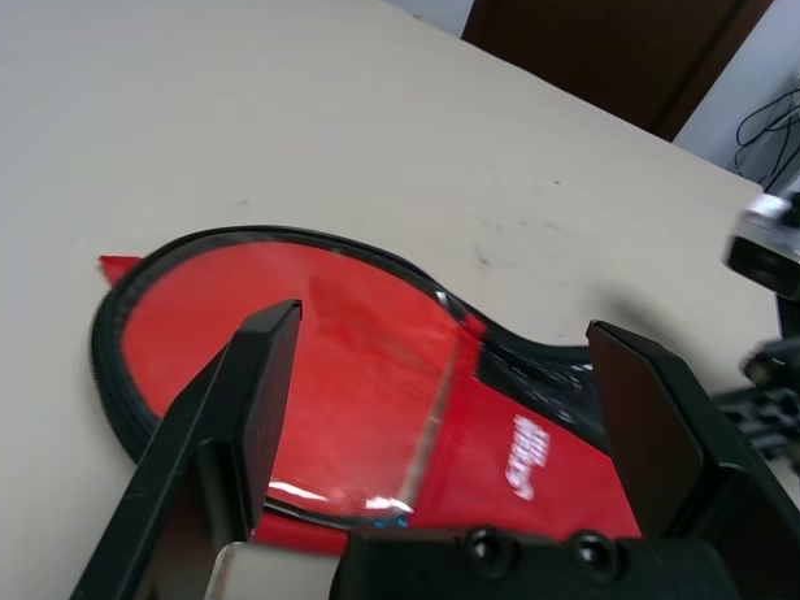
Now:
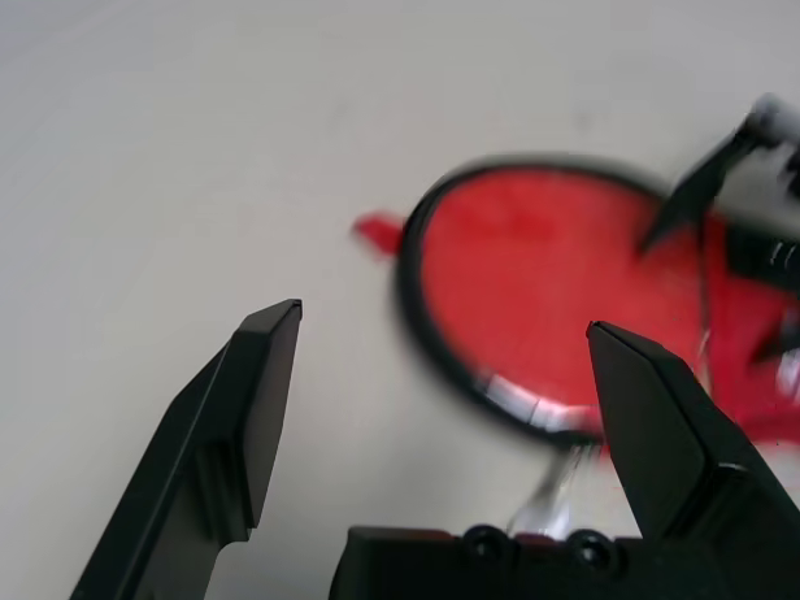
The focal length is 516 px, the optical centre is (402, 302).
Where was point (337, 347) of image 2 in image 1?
[34, 367]
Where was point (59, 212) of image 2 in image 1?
out of view
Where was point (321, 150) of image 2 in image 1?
[142, 186]
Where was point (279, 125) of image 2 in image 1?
[112, 156]
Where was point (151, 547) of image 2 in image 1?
on the gripper
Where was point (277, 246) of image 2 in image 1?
[33, 256]
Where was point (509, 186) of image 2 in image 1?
[310, 257]
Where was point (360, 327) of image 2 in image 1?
[75, 354]
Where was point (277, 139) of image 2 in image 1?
[100, 166]
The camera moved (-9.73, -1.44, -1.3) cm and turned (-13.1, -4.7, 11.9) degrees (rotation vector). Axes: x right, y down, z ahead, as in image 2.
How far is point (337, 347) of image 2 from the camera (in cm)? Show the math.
Same point in image 1: (34, 367)
Lens distortion: small
With the camera's turn undone = (34, 367) rotated by (13.1, 4.7, -11.9) degrees = (108, 314)
Parallax in x = 108 - 337 = -229 px
Pixels from centre = 108 - 402 = -294 px
Depth = (focal length × move right - pixels from centre × move ahead) / parallax = (516 × (-9.73) - (-294) × (-1.3)) / (-229) = (-5020.68 - 382.2) / (-229) = -5402.88 / (-229) = 23.6 cm
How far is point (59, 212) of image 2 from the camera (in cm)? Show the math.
Same point in image 1: out of view, so can't triangulate
Estimated depth ≈ 25.1 cm
